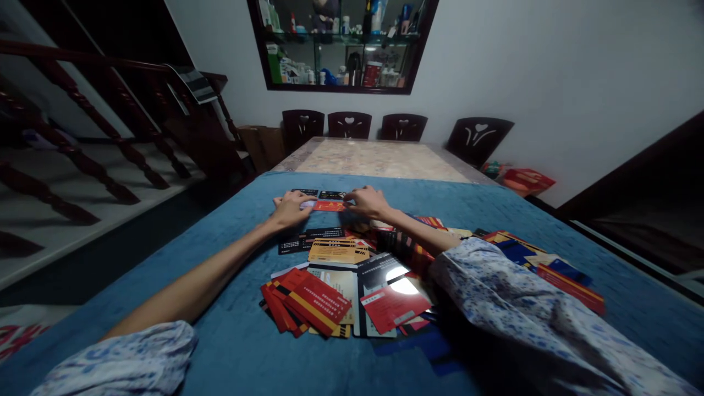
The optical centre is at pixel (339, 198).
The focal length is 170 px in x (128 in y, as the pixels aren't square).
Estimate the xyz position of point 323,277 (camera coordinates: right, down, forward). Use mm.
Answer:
(-26, 172, 285)

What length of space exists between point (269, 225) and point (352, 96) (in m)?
1.814

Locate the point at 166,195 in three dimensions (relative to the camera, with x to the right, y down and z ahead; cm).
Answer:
(-115.0, -2.3, 114.6)

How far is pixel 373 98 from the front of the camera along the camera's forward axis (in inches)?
61.54

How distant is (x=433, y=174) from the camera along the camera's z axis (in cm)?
73.4

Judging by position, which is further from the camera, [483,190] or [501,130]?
[501,130]

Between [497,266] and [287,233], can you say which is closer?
[497,266]

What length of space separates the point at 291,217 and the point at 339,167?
19.54 inches

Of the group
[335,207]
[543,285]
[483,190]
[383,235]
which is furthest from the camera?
[483,190]

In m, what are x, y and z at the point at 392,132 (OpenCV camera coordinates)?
(0.505, -0.844, 1.659)

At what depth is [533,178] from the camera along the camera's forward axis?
1.635m

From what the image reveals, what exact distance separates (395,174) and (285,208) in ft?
1.747

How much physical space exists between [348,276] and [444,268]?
5.68 inches

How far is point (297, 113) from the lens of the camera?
165.5 cm

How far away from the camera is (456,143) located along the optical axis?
1632 mm

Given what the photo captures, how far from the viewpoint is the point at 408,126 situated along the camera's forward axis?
163.6 centimetres

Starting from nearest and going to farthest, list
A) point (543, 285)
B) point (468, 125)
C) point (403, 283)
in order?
point (543, 285) < point (403, 283) < point (468, 125)

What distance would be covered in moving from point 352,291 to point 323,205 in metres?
0.282

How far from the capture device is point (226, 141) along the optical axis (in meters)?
1.321

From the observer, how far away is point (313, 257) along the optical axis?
0.324 metres

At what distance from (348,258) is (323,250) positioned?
52mm

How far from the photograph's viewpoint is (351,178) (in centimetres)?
65.5
